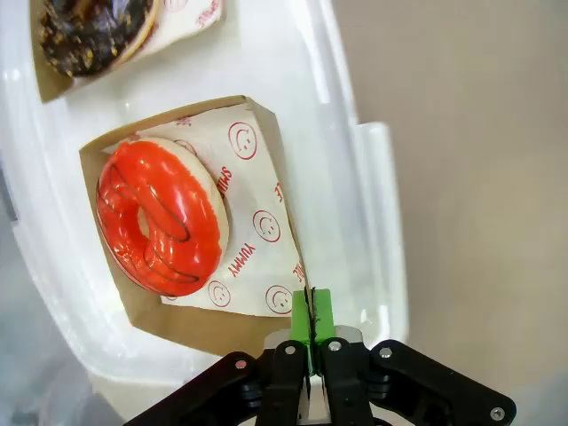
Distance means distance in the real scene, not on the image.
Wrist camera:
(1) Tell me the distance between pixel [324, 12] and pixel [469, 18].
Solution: 11.3 centimeters
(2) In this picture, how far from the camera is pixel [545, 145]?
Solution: 20.1 centimeters
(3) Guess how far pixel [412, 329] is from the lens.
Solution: 24.4 centimeters
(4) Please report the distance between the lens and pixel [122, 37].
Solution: 15.1 centimeters
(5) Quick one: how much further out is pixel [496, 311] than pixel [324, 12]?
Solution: 8.2 centimeters
